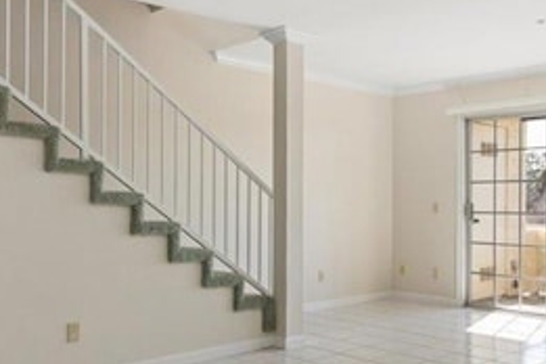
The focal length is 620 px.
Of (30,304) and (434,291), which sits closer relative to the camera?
(30,304)

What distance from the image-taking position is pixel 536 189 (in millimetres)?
6561

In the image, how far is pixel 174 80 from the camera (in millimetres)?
5971

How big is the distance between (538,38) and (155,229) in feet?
11.6

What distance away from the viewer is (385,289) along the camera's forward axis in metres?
7.82

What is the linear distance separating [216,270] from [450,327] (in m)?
2.34

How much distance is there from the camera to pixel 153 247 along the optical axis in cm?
469

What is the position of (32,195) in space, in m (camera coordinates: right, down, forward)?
(-1.50, 0.10, 4.20)

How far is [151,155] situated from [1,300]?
1.98 metres

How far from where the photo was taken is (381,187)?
779cm

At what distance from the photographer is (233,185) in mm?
6180

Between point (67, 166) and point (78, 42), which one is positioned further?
point (78, 42)

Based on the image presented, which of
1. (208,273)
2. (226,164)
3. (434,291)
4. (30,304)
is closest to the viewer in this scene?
(30,304)

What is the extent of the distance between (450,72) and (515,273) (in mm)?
2401

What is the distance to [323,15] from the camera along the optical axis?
4878 mm

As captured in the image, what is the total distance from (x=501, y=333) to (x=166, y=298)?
3.09 metres

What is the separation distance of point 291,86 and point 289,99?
0.11 meters

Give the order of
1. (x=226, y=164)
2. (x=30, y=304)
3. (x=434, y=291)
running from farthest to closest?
(x=434, y=291)
(x=226, y=164)
(x=30, y=304)

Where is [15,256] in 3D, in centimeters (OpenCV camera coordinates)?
(-157, 47, 411)

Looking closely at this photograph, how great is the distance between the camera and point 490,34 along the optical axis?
203 inches

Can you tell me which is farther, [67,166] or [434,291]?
[434,291]

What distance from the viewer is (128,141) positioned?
18.0 feet

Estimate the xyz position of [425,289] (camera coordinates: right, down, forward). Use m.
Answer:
(1.89, 1.33, 7.45)
